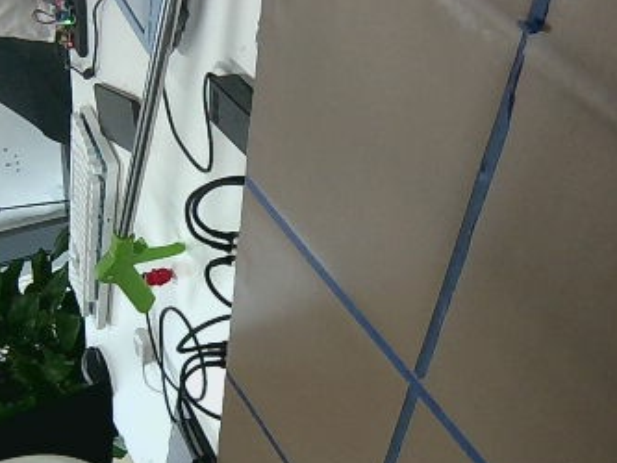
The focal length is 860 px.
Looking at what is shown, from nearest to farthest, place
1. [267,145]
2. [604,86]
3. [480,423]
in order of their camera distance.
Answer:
[604,86], [480,423], [267,145]

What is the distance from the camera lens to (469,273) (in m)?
0.485

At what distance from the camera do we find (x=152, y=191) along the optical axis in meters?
1.154

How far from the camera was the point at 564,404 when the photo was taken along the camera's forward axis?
44.5 centimetres

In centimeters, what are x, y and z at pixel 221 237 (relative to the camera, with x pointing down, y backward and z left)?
(0.6, -84.0, 8.5)

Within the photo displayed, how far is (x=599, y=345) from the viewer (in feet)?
1.359

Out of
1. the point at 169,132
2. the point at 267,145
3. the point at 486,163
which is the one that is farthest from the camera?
the point at 169,132

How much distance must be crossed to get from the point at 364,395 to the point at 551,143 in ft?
0.921

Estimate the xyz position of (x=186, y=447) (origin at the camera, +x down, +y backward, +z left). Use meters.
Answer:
(0.311, -1.222, 0.176)

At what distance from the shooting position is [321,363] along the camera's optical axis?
0.675 metres

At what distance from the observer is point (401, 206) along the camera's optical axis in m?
0.527

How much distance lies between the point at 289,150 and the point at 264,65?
0.065m

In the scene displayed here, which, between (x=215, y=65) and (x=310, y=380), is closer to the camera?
(x=310, y=380)

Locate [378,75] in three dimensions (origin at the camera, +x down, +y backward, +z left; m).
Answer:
(-0.092, -0.515, -0.041)

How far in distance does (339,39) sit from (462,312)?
18.3 cm

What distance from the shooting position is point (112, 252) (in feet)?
3.348

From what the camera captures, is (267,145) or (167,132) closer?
(267,145)

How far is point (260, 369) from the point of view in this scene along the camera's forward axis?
78.4 centimetres

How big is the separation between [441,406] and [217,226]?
438mm

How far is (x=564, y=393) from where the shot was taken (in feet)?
1.453

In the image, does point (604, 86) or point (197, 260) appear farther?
point (197, 260)

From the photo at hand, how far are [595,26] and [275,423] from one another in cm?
51.2

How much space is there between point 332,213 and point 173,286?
2.010ft
